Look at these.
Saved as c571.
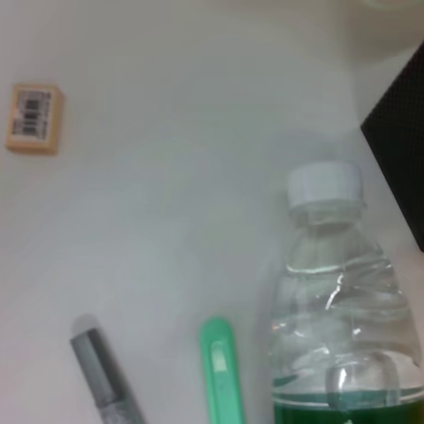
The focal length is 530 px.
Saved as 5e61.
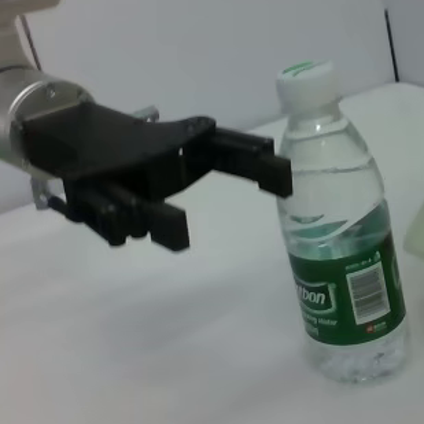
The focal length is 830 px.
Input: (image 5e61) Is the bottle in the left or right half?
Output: right
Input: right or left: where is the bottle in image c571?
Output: right
